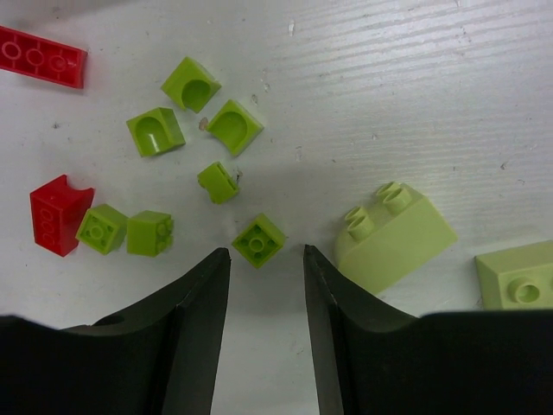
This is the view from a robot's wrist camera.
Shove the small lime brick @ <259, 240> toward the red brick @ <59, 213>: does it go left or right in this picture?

Left

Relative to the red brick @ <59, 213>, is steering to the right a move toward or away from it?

Away from

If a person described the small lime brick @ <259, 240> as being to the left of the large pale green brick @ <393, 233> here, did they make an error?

No

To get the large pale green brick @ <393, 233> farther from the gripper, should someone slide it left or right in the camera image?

Right

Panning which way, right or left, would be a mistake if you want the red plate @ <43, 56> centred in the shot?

Right

